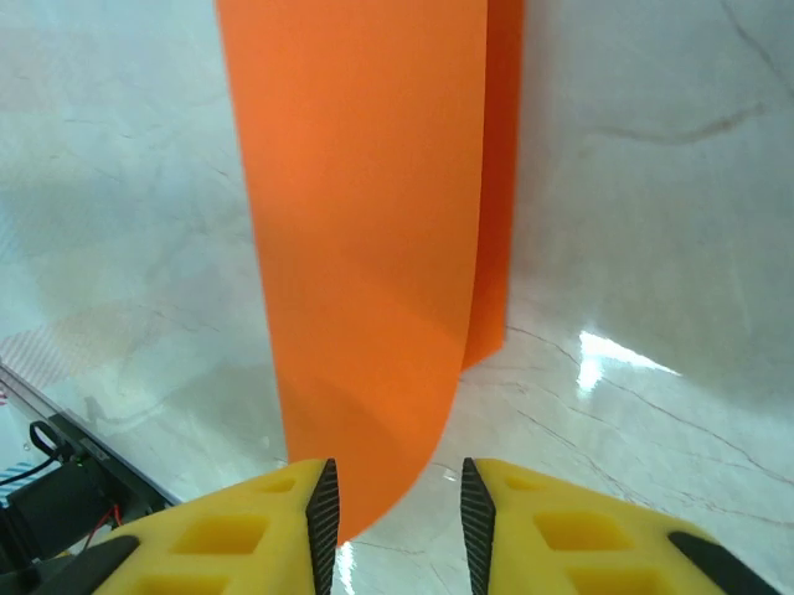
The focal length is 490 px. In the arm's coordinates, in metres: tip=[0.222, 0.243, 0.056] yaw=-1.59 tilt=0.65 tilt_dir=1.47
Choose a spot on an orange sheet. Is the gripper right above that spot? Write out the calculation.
Orange sheet: pixel (360, 96)
Going straight down, the gripper lands at: (512, 369)
Gap right in the image ≈ -0.047 m
Gap up in the image ≈ 0.067 m
Image right, in the arm's axes = (cos(yaw), sin(yaw)) = (cos(-1.59), sin(-1.59)) = (-0.019, -1.000)
Image up, in the arm's axes = (-sin(yaw), cos(yaw)) = (1.000, -0.019)
Move = gap right × image right + gap up × image up = -0.047 × (-0.019, -1.000) + 0.067 × (1.000, -0.019) = (0.068, 0.046) m
New position = tip + move = (0.222, 0.243) + (0.068, 0.046) = (0.290, 0.289) m
Distance to move = √(0.068² + 0.046²) = 0.082 m
Lined up (within 0.02 m)? 0.082 ≥ 0.02, so no
